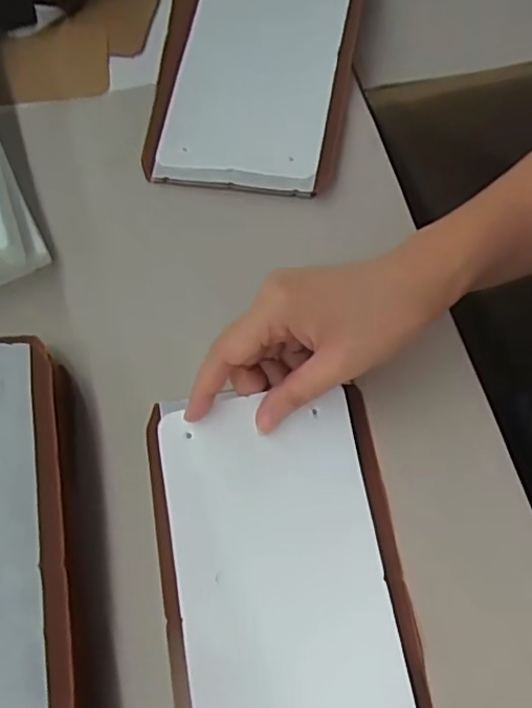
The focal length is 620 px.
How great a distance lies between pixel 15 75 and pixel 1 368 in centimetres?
27.0

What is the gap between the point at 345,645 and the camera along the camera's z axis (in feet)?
1.026

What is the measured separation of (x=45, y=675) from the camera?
28.0 cm

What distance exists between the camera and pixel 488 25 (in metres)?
0.638

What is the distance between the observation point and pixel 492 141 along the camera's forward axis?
0.564 m

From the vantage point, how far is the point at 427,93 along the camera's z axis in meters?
0.517

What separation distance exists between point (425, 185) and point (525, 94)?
102 millimetres

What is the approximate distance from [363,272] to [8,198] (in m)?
0.232

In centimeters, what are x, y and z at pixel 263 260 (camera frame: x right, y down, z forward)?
(-0.1, -5.6, 43.2)

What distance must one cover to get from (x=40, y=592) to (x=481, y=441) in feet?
0.835

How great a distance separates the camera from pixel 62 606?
0.974ft

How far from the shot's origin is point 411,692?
0.968 ft

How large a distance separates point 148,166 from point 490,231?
0.243 m

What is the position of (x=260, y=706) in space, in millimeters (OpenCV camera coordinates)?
(-3, 186, 299)

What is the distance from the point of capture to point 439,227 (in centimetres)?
35.2

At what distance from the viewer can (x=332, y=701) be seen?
29.8 cm

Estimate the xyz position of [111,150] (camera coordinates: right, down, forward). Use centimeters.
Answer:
(-10.3, -13.1, 45.9)

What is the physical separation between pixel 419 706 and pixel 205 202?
1.116 ft
